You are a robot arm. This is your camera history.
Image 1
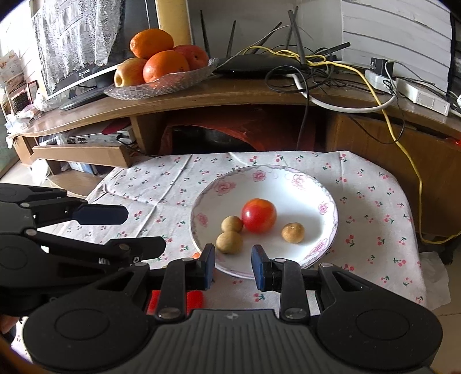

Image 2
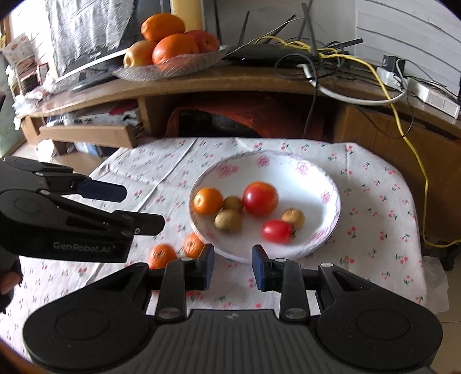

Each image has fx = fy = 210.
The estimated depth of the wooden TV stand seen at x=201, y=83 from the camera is 12.6 inches.
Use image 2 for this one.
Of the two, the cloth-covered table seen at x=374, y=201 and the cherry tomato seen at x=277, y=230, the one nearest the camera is the cherry tomato.
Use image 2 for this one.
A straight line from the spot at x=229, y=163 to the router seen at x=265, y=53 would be 10.9 inches long.
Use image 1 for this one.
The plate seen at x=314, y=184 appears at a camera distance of 11.1 inches.
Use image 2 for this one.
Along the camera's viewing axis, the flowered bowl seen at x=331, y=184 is 9.8 inches out.
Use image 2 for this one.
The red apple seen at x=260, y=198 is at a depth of 9.5 inches.
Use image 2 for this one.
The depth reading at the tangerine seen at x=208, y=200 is 9.4 inches.
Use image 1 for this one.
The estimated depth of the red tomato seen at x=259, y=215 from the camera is 9.7 inches.
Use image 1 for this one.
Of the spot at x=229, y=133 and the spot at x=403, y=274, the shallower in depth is the spot at x=403, y=274.
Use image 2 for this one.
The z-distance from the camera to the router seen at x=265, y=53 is 14.7 inches.
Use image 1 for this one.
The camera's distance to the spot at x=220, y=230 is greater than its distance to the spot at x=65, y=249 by 7.3 inches.
